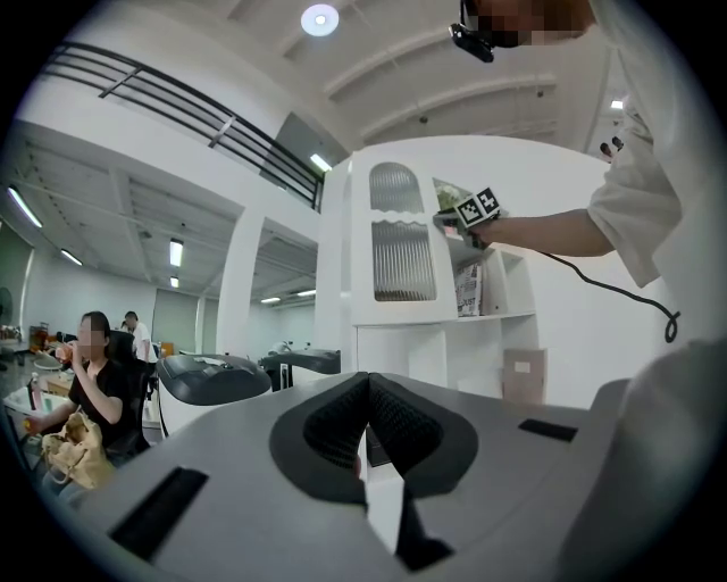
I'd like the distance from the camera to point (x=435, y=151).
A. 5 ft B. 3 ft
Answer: A
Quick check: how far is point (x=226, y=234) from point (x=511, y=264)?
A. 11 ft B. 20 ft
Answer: A
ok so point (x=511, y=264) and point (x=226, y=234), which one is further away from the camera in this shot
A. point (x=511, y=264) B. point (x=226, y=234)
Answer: B
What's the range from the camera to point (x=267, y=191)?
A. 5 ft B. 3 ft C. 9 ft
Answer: A
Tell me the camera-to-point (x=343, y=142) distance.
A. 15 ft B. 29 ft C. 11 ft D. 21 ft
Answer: C
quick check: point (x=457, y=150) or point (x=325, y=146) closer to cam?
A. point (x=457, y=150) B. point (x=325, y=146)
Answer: A
